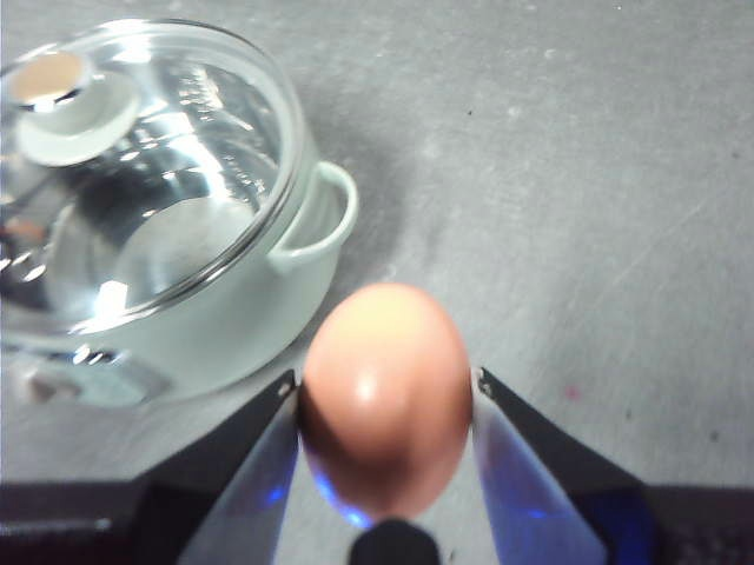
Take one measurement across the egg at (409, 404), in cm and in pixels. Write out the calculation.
True size ≈ 3.8 cm
Endpoints: (301, 404), (470, 404)
Apparent size = 470 - 301 = 169 px
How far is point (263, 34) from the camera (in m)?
0.577
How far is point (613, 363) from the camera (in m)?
0.373
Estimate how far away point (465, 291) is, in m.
0.411
